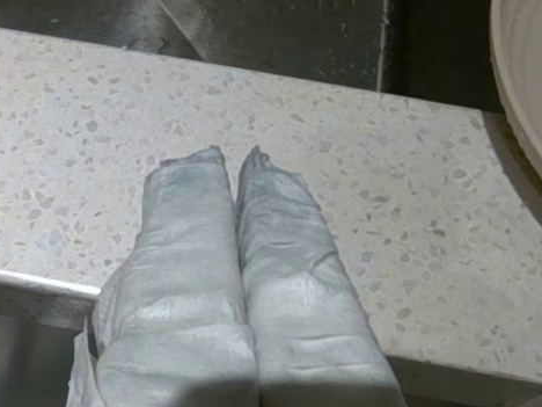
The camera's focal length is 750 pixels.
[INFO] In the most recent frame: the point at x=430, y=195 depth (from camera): 0.269 m.
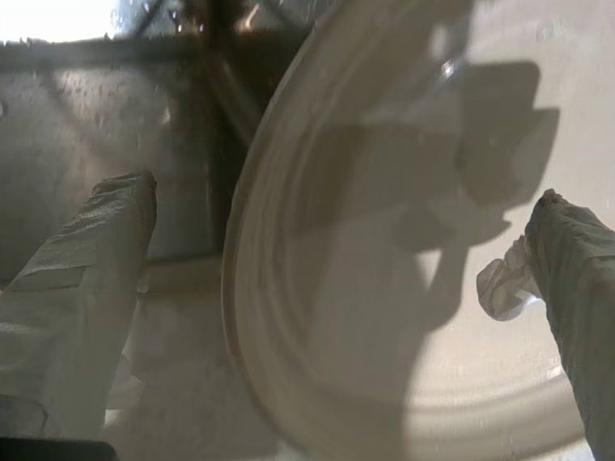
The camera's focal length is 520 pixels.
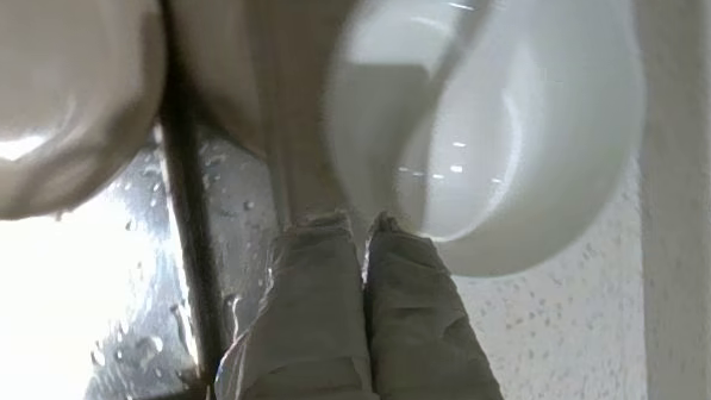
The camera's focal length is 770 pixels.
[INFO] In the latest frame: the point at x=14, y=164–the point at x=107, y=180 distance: 0.057 m.
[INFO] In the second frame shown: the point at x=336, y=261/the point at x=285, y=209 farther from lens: The point at x=336, y=261.
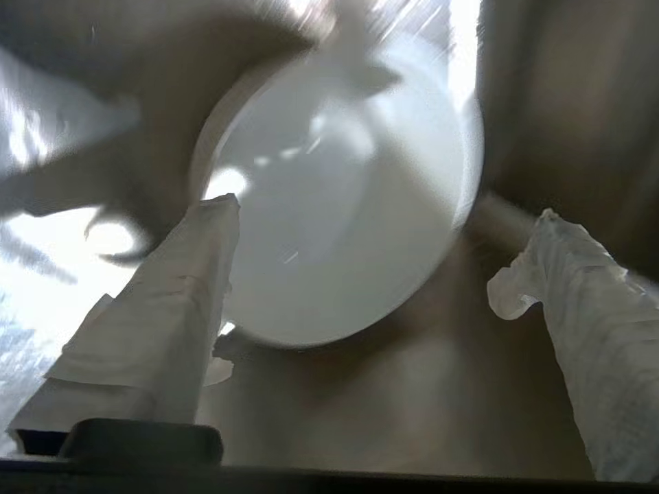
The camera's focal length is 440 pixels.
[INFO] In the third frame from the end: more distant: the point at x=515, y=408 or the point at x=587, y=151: The point at x=515, y=408.
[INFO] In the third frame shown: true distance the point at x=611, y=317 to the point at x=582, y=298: 0.016 m.
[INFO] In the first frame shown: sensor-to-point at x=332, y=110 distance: 0.281 m.
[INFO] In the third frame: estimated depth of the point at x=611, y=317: 0.350 m.
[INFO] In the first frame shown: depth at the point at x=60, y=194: 0.253 m.
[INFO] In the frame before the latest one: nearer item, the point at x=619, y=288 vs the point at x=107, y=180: The point at x=619, y=288.
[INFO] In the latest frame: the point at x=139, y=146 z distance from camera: 0.167 m.
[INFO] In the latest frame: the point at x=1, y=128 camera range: 0.142 m.
